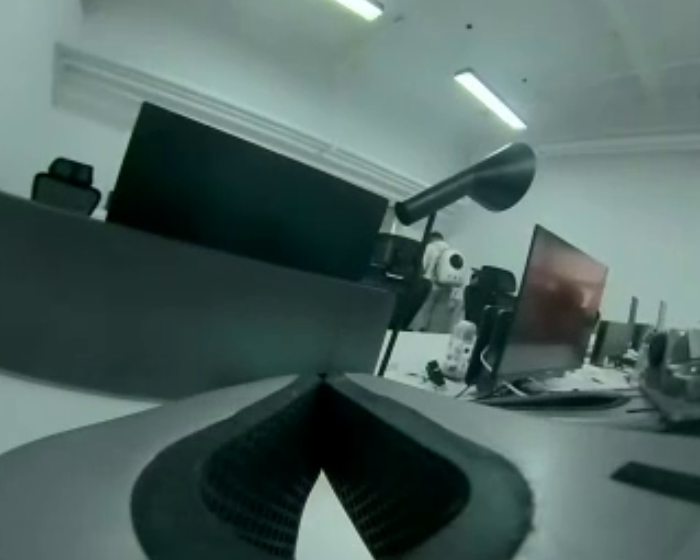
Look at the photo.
The camera depth at pixel (262, 5) is 261 centimeters.
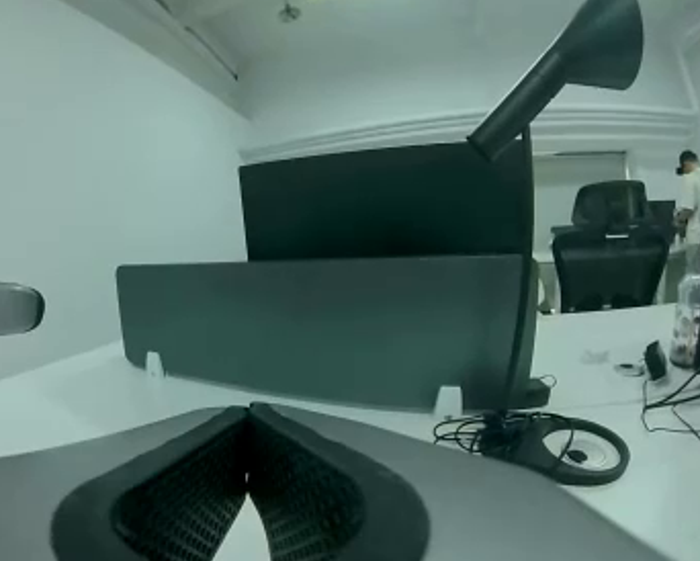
The camera depth at pixel (222, 21) is 241 centimeters.
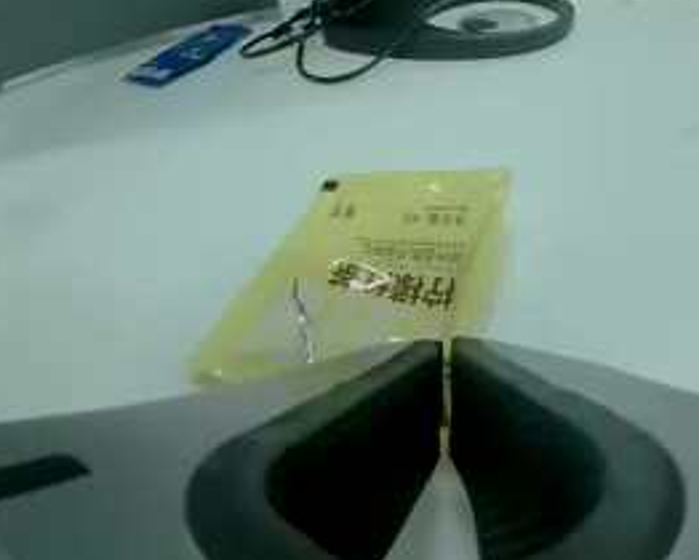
The camera depth at pixel (158, 57) is 36 centimeters.
